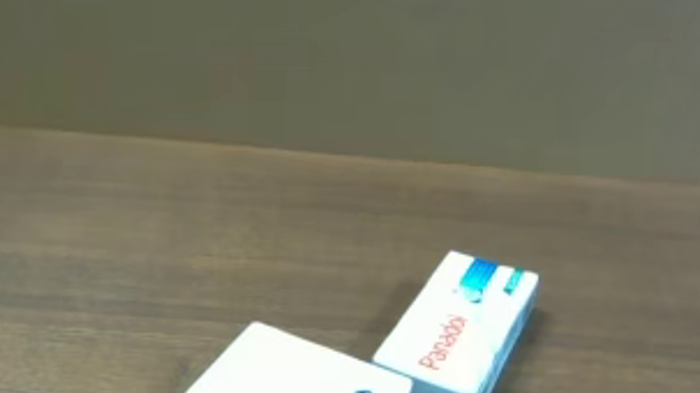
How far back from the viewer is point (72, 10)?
57.1cm

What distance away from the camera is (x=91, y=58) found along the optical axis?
58.9 centimetres

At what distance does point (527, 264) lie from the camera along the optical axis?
1.643 feet

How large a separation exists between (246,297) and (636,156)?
13.67 inches

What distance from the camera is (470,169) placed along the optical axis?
2.047 feet

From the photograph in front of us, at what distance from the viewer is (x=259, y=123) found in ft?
2.014

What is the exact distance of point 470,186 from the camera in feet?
1.961

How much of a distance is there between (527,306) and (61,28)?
0.409m

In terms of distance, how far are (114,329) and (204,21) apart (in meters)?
0.278

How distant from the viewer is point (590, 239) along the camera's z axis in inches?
21.31

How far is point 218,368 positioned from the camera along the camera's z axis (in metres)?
0.320

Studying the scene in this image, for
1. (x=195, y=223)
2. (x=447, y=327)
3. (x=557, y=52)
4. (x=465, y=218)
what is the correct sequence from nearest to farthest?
(x=447, y=327), (x=195, y=223), (x=465, y=218), (x=557, y=52)

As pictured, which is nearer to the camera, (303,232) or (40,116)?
(303,232)

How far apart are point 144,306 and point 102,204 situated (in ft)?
0.424

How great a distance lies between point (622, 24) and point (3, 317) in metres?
0.463

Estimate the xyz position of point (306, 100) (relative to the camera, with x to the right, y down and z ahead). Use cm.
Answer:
(-3.7, -7.6, 60.4)

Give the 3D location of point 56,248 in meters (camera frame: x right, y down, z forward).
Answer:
(-0.187, 0.033, 0.455)

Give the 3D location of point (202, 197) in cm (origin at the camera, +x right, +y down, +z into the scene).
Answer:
(-10.8, 0.1, 53.5)

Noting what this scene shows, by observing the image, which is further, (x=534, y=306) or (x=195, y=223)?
(x=195, y=223)

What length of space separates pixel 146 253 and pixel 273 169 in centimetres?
15.4

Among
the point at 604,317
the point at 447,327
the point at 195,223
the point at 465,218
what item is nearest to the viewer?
the point at 447,327

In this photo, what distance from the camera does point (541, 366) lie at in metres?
0.410

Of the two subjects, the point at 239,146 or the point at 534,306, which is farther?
the point at 239,146
